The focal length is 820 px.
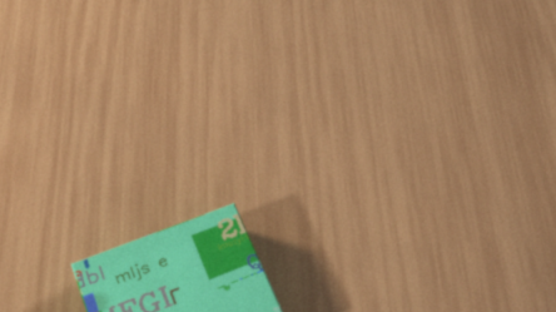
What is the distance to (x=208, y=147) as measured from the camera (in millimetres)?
442

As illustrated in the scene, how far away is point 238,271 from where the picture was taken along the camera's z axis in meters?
0.376

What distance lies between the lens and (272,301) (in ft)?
1.212

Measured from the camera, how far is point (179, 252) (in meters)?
0.381

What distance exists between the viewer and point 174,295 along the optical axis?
1.216 ft
